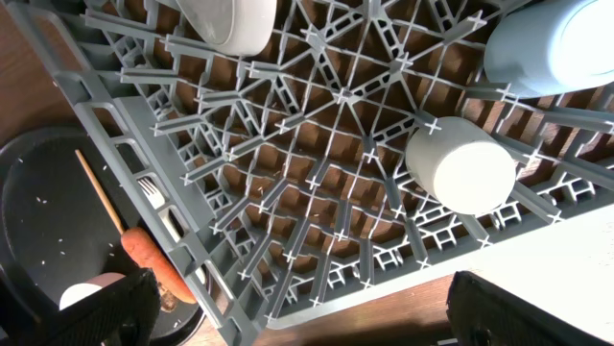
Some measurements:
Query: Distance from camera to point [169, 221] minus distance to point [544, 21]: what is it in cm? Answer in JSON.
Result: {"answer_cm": 11.9}
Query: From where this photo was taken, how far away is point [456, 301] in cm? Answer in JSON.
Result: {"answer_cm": 9.2}
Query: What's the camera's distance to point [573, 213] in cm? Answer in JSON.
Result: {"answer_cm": 29.7}
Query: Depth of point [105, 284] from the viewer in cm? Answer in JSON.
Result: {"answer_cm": 41.5}
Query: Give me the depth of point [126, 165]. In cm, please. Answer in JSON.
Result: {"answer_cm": 29.5}
